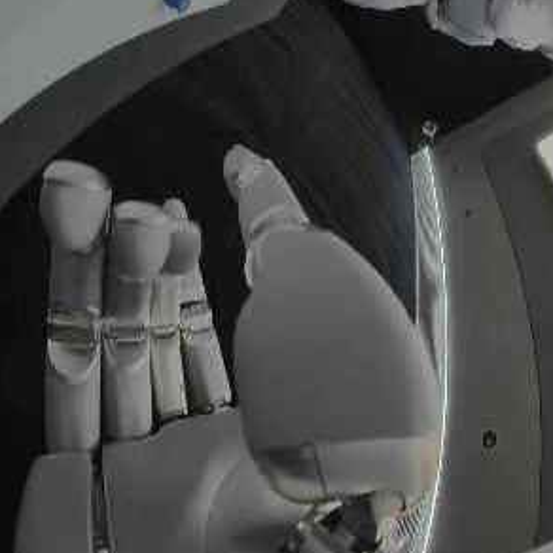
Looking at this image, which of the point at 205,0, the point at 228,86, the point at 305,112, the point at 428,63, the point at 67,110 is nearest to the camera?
the point at 67,110

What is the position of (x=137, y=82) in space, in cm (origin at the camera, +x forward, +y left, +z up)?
(26.4, 17.6, 20.7)

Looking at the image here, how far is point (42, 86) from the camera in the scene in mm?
111

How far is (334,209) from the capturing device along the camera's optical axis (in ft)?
3.31

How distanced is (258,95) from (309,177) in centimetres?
31.1

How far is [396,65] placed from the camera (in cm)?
224.2

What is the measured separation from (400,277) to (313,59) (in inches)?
44.50

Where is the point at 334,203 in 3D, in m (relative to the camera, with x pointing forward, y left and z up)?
(1.023, -0.239, 0.235)

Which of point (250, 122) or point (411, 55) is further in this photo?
point (411, 55)

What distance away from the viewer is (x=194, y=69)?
65.9 cm

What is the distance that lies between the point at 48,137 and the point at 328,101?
4.578 feet

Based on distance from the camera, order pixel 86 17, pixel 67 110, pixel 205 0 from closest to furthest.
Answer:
pixel 86 17 → pixel 67 110 → pixel 205 0

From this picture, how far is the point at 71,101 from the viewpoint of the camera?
16.7 centimetres

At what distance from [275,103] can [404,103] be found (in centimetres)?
230.0

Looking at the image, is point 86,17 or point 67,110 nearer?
point 86,17

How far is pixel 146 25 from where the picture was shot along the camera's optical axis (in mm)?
176

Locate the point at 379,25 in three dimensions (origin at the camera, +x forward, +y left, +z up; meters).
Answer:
(2.067, -1.157, 2.019)

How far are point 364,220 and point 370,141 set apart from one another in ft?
2.19

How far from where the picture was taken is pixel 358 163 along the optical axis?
1322 mm

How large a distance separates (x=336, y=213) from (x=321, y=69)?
0.87 meters

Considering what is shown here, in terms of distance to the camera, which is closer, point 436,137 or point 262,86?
point 262,86

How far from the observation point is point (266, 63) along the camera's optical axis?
0.95 m

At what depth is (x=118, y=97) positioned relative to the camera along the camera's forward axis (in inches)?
9.70
